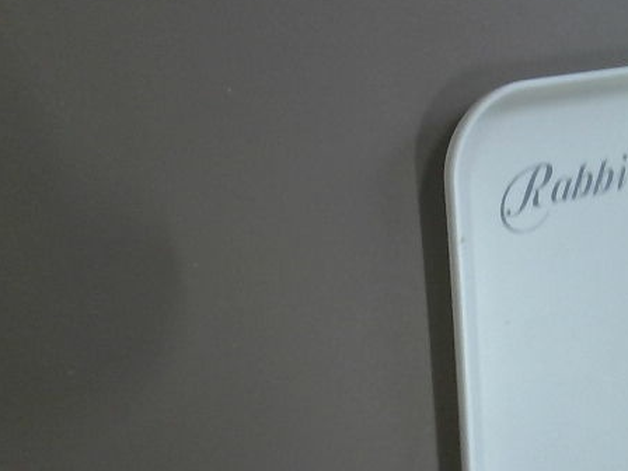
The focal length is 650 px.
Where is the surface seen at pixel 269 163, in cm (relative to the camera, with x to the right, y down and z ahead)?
(-1.6, -2.7, 24.5)

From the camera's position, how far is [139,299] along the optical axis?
24.1 centimetres

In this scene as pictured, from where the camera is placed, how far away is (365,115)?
252mm

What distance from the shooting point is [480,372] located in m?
0.286

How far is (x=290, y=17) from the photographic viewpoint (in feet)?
0.778

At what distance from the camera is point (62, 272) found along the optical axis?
232 mm

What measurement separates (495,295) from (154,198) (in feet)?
0.487

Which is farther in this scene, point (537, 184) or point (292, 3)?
point (537, 184)

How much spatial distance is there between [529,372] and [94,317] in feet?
0.622

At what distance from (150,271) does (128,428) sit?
0.061 m

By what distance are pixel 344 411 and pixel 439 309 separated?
60 millimetres

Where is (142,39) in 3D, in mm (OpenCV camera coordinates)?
(-57, -65, 224)

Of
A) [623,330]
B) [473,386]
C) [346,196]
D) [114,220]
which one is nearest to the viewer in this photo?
[114,220]

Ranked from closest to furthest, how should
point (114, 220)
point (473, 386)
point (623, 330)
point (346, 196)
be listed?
point (114, 220), point (346, 196), point (473, 386), point (623, 330)

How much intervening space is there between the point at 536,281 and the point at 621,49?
108 mm

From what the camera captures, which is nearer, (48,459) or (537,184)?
(48,459)

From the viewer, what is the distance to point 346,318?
266mm

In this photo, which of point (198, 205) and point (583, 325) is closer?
point (198, 205)

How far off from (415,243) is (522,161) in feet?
0.188

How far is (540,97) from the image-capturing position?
10.44 inches

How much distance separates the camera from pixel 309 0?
0.237 metres

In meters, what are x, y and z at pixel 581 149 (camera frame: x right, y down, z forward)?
(0.116, -0.038, 0.278)

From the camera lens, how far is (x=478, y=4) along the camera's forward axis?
256mm
